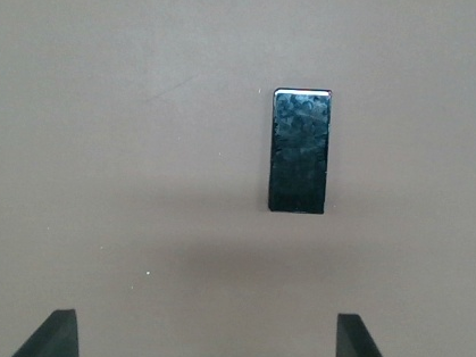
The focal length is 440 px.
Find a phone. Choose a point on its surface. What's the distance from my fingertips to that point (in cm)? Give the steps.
Where the fingertips would meet: at (211, 323), depth ≈ 16.4 cm
Phone: at (301, 110), depth ≈ 55.4 cm
Forward = object depth - fingertip depth = 55.4 - 16.4 = 39.0 cm
Right of the fingertips ≈ 8.8 cm
Down from the fingertips ≈ -12.6 cm
Total distance = sqrt(forward^2 + right^2 + down^2) = sqrt(39.0^2 + 8.8^2 + (-12.6)^2) = 41.9 cm
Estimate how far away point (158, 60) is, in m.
0.55
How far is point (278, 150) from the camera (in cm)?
56.0
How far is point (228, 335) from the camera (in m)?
0.59
